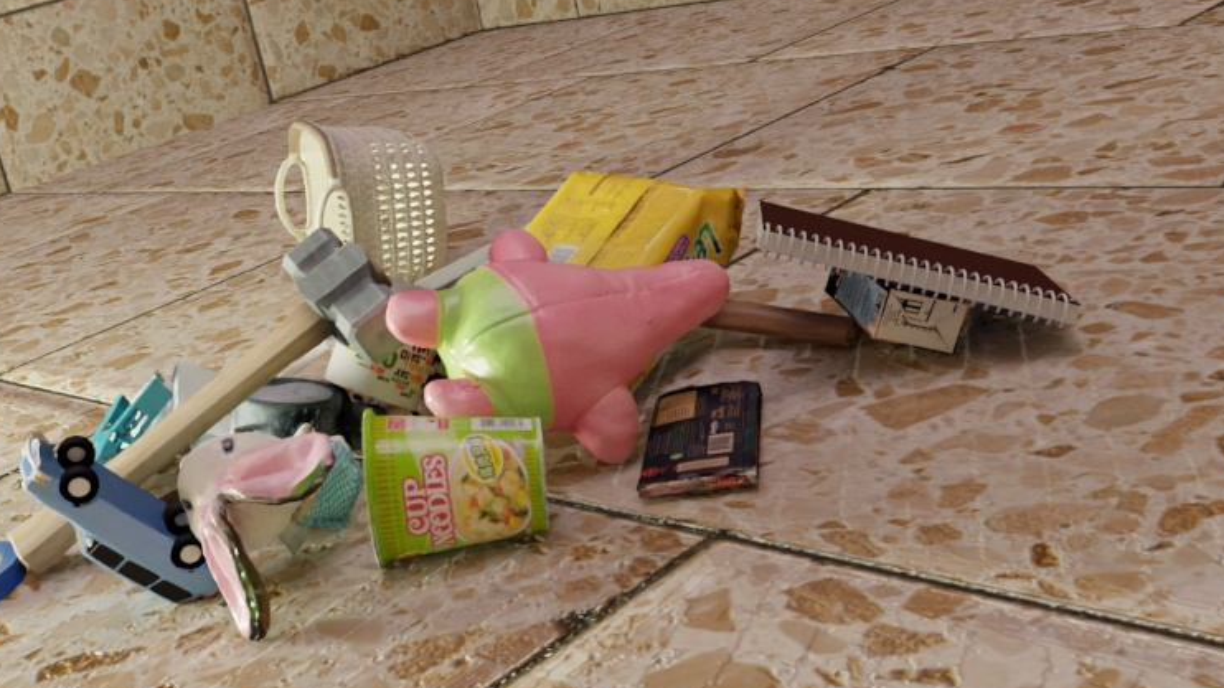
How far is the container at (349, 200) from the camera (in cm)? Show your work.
Edges: (274, 200), (445, 200)
Real size: about 18.1 cm
Size in pixels = 445 - 274 = 171 px
Focal length: about 1510 px
Distance = focal length * real size / size in pixels = 1510 * 18.1 / 171 = 159.8 cm
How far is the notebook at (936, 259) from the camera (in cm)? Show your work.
Edges: (757, 226), (1076, 302)
Real size: about 23.2 cm
Size in pixels = sqrt((1076 - 757)^2 + (302 - 226)^2) = 328 px
Distance = focal length * real size / size in pixels = 1510 * 23.2 / 328 = 106.8 cm
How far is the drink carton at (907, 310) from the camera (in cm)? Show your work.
Edges: (824, 288), (965, 325)
Real size: about 10.5 cm
Size in pixels = sqrt((965 - 824)^2 + (325 - 288)^2) = 146 px
Distance = focal length * real size / size in pixels = 1510 * 10.5 / 146 = 108.6 cm
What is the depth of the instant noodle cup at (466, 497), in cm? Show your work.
Edges: (365, 488), (546, 488)
Real size: about 11.1 cm
Size in pixels = 546 - 365 = 181 px
Distance = focal length * real size / size in pixels = 1510 * 11.1 / 181 = 92.6 cm
